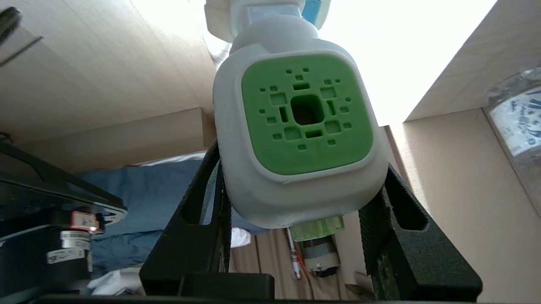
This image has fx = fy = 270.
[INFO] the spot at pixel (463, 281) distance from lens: 64 millimeters
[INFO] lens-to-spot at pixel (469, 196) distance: 322 millimeters
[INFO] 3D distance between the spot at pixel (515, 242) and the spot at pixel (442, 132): 145 millimeters
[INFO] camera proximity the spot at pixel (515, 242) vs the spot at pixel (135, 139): The spot at pixel (515, 242)
